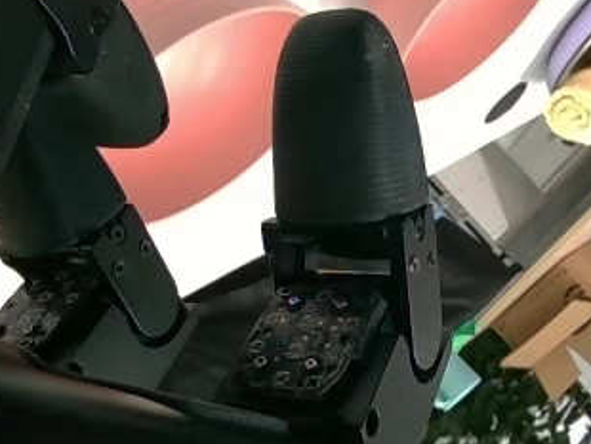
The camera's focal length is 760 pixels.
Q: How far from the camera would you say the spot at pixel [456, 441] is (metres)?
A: roughly 3.84 m
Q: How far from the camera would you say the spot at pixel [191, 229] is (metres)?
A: roughly 0.50 m
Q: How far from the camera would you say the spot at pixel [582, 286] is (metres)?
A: roughly 2.16 m
